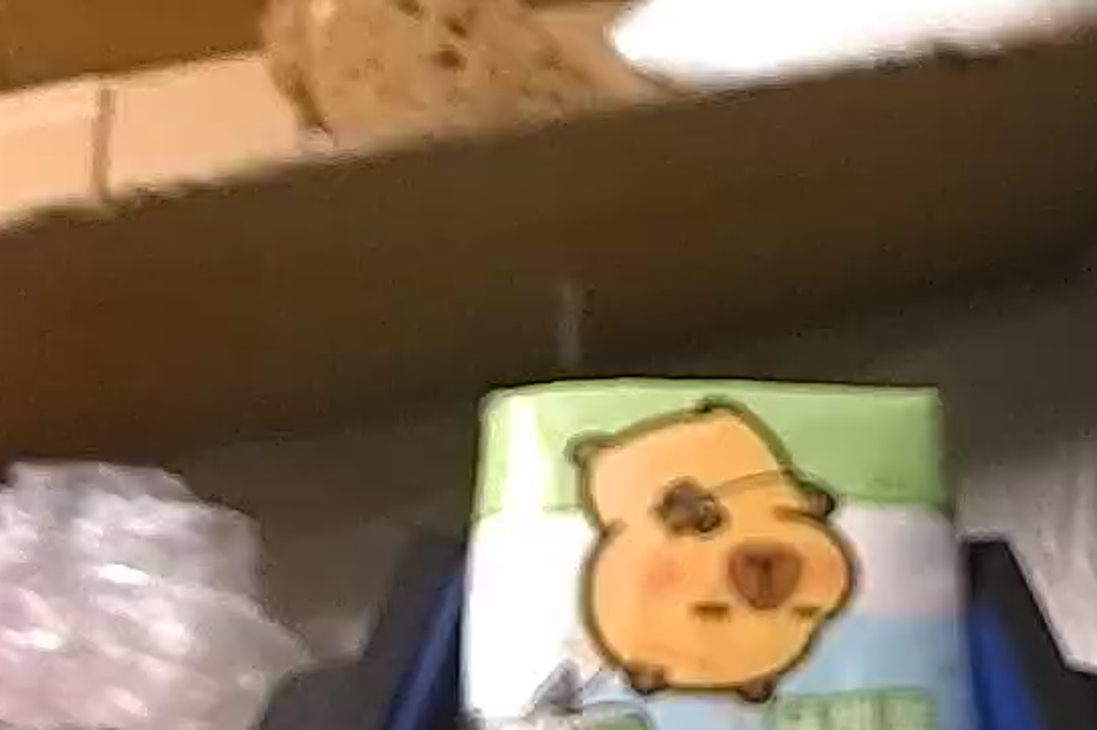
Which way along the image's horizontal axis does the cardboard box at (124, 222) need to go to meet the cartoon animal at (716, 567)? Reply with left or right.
right

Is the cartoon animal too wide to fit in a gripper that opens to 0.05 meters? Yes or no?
no

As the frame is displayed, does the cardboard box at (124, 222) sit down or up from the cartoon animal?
up

